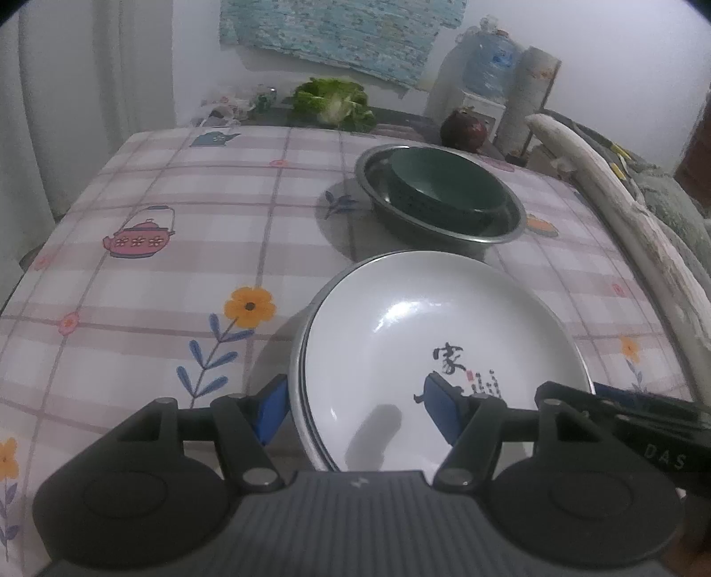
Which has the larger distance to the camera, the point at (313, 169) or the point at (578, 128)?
The point at (578, 128).
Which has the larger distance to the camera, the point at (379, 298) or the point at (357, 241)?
The point at (357, 241).
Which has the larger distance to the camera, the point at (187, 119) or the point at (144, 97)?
The point at (187, 119).
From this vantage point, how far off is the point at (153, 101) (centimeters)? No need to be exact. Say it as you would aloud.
One hundred fifteen centimetres.
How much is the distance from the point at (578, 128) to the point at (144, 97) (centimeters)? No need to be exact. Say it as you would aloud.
One hundred seventy-nine centimetres.
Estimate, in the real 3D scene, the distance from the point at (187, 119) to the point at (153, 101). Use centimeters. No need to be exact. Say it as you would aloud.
Twenty-five centimetres.
